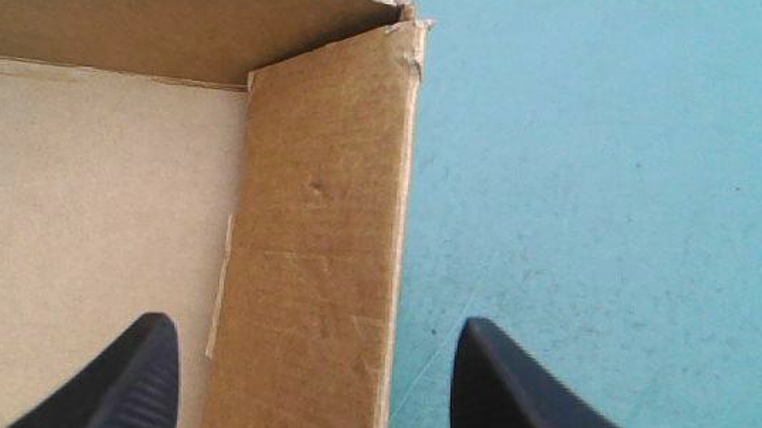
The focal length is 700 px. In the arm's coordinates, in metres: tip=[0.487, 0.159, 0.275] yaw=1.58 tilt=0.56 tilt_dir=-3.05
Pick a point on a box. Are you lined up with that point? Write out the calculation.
Box: at (99, 142)
Going straight down, the gripper lands at: (327, 336)
Error right in the picture ~ -0.099 m
Error up in the picture ~ 0.080 m
Picture right, in the arm's axes = (cos(yaw), sin(yaw)) = (cos(1.58), sin(1.58)) = (-0.009, 1.000)
Picture up, in the arm's axes = (-sin(yaw), cos(yaw)) = (-1.000, -0.009)
Move = error right * picture right + error up * picture up = -0.099 * (-0.009, 1.000) + 0.080 * (-1.000, -0.009) = (-0.079, -0.100) m
Target = tip + move = (0.487, 0.159) + (-0.079, -0.100) = (0.408, 0.059) m
Distance to move = sqrt((-0.079)**2 + (-0.100)**2) = 0.127 m
Lined up (within 0.02 m)? 0.127 >= 0.02, so no
